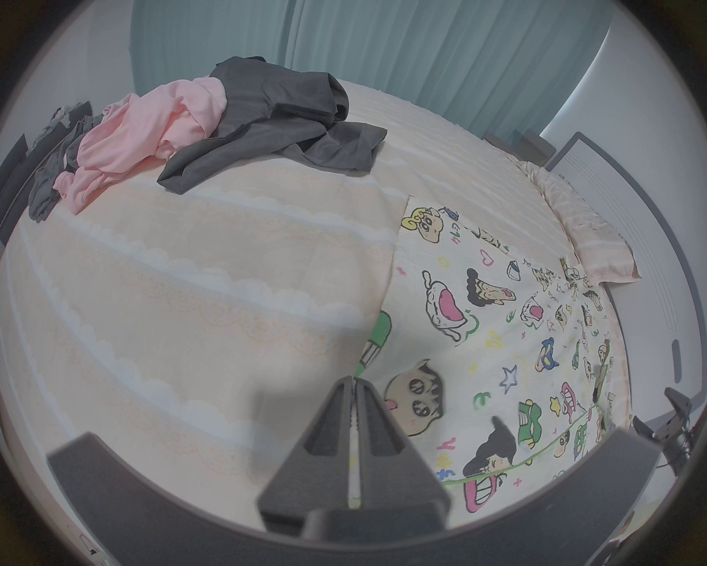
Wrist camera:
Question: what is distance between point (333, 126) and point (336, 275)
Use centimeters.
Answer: 23.3

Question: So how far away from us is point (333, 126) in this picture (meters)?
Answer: 0.221

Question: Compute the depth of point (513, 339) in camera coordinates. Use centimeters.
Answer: 14.0

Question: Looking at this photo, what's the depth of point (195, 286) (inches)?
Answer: 4.0

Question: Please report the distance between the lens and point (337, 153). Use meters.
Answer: 0.182

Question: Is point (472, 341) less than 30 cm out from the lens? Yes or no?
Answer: yes

